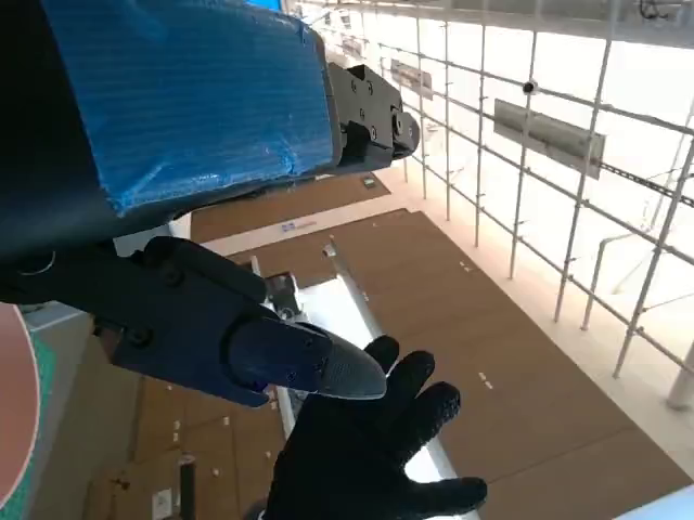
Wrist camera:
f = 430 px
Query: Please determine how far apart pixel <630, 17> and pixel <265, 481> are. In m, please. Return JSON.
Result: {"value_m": 2.94}
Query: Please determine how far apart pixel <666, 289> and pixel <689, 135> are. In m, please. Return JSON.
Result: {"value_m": 0.89}
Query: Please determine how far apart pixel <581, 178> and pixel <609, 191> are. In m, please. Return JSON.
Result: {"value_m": 0.18}
